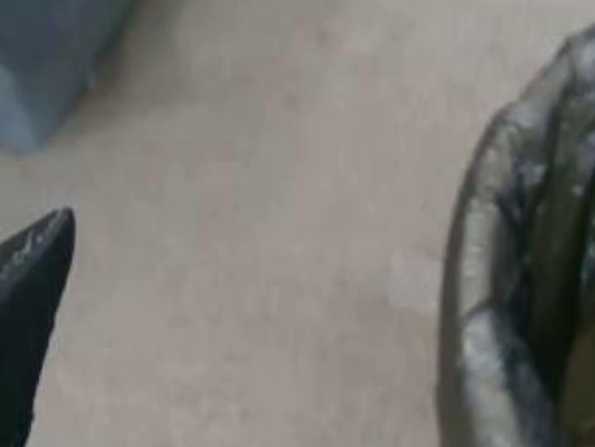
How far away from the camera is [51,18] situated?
578 millimetres

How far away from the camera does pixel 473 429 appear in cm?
18.0

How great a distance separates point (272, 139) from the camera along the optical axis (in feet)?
2.163

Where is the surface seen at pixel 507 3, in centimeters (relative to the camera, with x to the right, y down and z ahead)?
(23.6, -18.5, 73.5)

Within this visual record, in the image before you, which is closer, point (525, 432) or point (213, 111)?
point (525, 432)

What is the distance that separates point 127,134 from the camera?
2.271 ft

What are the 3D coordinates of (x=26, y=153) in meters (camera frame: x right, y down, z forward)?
(-0.299, -0.057, 0.695)

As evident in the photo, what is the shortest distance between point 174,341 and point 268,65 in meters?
0.296

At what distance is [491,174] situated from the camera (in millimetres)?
230

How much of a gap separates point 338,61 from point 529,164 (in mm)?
494

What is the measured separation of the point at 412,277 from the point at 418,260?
16 mm

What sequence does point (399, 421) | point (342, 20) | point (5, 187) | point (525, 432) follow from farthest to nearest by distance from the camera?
1. point (342, 20)
2. point (5, 187)
3. point (399, 421)
4. point (525, 432)

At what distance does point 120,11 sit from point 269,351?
439mm

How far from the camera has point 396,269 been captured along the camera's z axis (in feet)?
1.806

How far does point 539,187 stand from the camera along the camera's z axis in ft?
0.791

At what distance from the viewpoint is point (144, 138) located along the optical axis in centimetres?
68.6

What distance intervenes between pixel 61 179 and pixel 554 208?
540 mm

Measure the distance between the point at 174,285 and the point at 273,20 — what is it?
0.319 m

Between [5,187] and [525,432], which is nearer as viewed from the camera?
[525,432]

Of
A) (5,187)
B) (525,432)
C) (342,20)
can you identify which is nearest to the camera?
(525,432)

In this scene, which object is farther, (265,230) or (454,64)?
(454,64)

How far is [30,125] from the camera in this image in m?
0.677

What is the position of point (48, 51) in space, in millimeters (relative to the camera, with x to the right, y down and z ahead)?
(-234, -122, 596)
